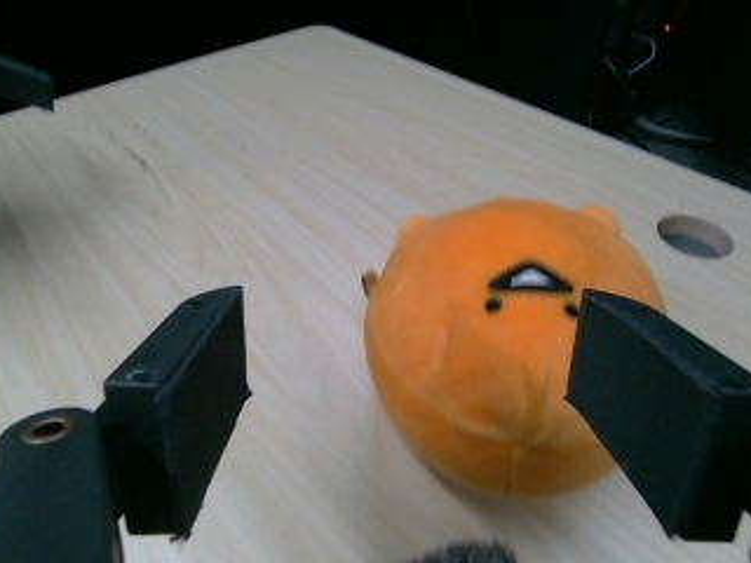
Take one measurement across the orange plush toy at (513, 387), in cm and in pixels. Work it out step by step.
Physical size: about 11.5 cm
Endpoints: (513, 200), (513, 493)
Size in the image = 493 - 200 = 293 px
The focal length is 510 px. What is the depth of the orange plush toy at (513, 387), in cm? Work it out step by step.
Depth = focal length * physical size / size in the image = 510 * 11.5 / 293 = 20.0 cm
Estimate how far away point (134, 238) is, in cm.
36.9
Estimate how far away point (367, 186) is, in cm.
41.1
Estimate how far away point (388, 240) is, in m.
0.361
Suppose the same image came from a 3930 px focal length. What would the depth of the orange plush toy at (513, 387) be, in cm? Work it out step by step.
Depth = focal length * physical size / size in the image = 3930 * 11.5 / 293 = 154.2 cm
